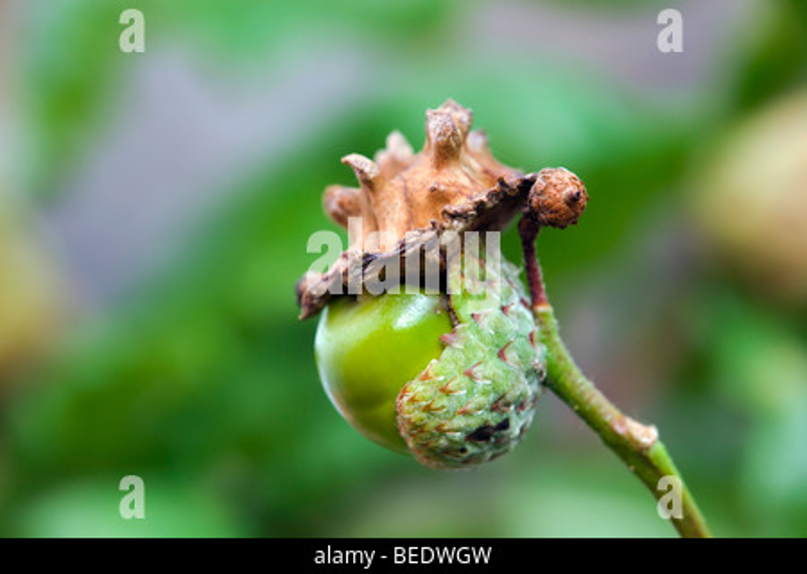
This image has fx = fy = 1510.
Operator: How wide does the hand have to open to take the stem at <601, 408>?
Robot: ~0.3 cm
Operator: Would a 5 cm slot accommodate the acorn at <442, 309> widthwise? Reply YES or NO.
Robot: YES
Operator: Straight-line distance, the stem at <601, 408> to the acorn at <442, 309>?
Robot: ~1.6 cm
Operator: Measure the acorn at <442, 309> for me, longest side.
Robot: ~3.1 cm
